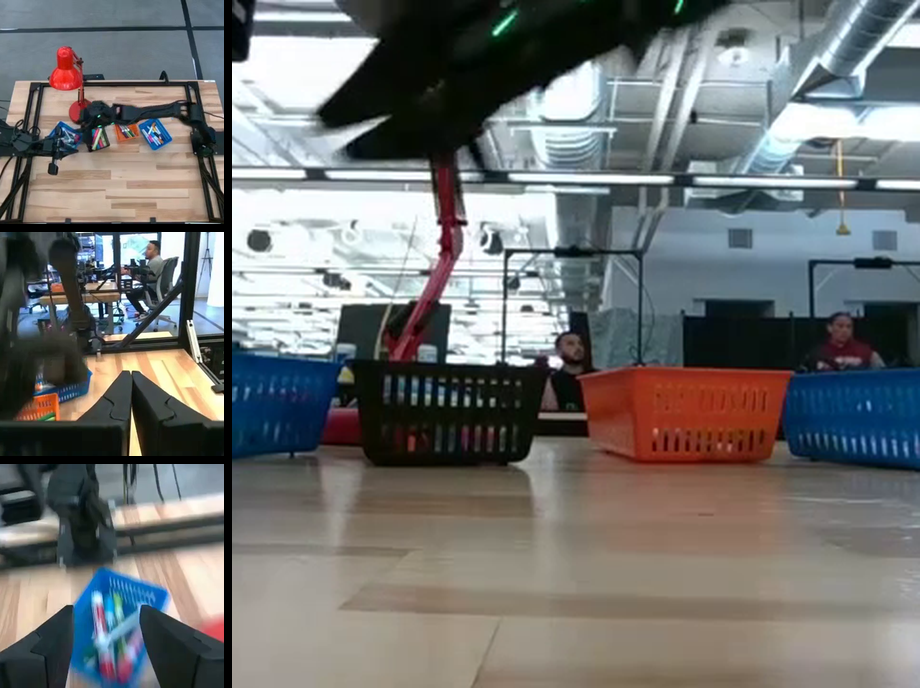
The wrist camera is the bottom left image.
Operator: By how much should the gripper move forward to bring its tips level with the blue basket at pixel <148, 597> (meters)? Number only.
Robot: 0.174
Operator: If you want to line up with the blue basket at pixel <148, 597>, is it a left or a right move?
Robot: right
